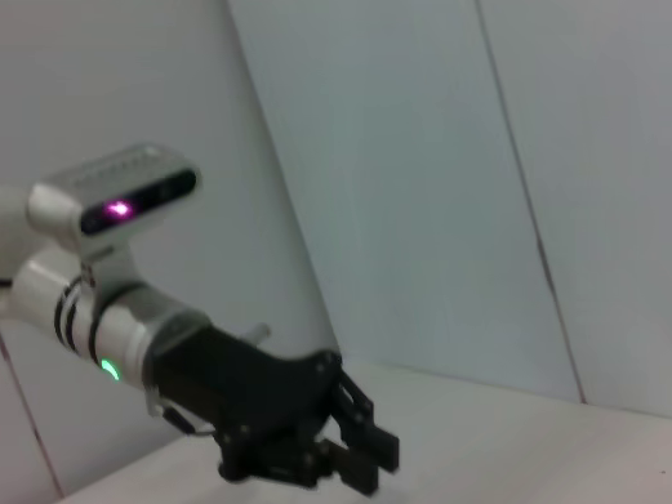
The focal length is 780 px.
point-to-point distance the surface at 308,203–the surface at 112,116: 25.4cm.
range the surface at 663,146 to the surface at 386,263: 38.7cm.
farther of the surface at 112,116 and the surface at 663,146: The surface at 112,116.
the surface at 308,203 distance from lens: 97.9cm.
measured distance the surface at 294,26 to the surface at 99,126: 24.7cm.
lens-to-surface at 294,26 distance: 86.6cm.
